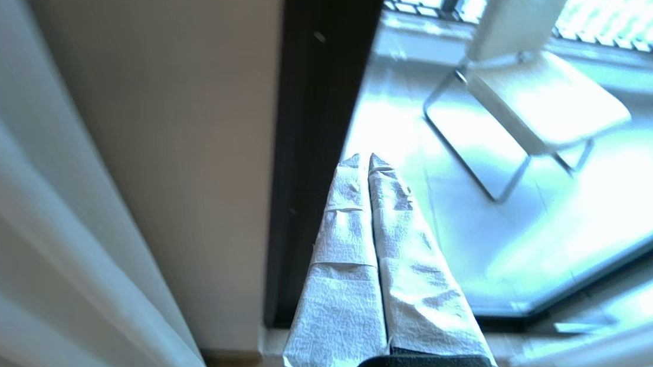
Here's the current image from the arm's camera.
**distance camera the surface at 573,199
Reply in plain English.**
I'd say 1.82 meters.

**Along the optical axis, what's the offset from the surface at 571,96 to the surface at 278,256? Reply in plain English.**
Close to -0.86 meters.

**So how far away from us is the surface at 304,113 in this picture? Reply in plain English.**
Somewhere near 0.53 meters.

